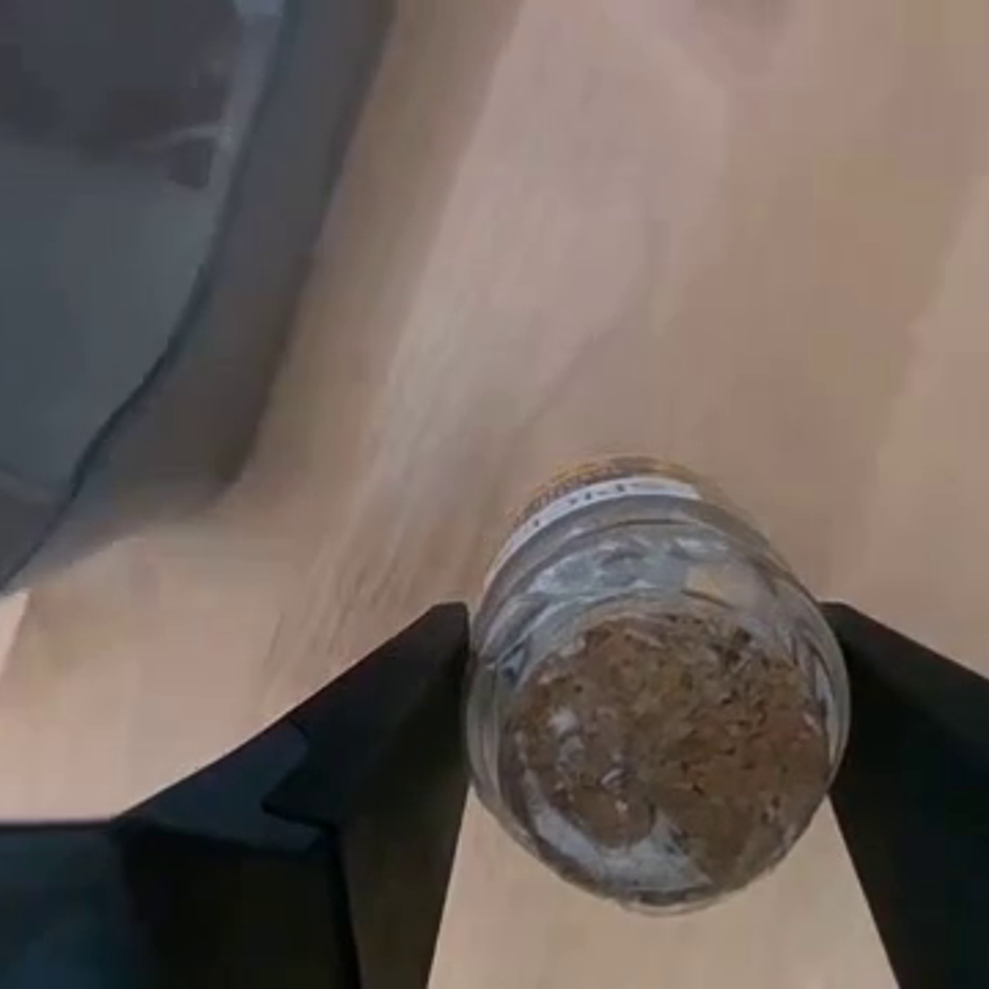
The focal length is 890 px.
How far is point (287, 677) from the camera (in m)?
0.168
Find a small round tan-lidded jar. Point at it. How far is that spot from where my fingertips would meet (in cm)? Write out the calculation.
Where the fingertips would meet: at (639, 659), depth: about 11.0 cm
Small round tan-lidded jar: at (655, 699), depth: about 8.2 cm
Ahead = object depth - fingertip depth = 8.2 - 11.0 = -2.8 cm
Right of the fingertips: about -0.1 cm
Down from the fingertips: about -0.1 cm
Distance = sqrt(ahead^2 + right^2 + down^2) = sqrt((-2.8)^2 + (-0.1)^2 + (-0.1)^2) = 2.8 cm
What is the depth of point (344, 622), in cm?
16.8
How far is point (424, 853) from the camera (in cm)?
8.1
